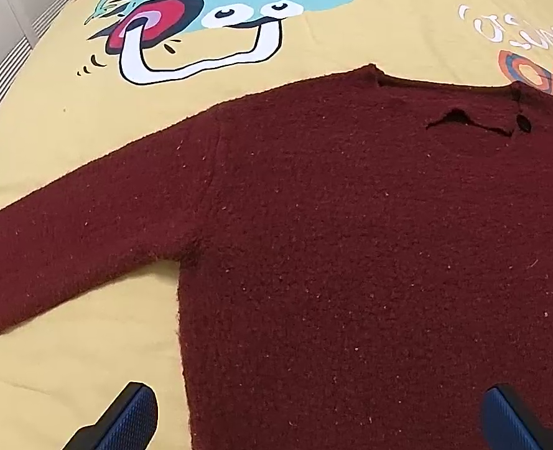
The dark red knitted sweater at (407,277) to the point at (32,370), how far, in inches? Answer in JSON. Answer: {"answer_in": 13.6}
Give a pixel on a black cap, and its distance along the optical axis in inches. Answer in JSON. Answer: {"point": null, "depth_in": null}
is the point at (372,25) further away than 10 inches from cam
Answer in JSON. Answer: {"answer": true}
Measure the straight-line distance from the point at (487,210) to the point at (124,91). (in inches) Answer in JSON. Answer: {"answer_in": 18.6}
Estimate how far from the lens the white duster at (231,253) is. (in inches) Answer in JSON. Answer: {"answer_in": null}
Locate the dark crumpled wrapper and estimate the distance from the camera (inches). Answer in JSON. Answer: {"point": null, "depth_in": null}
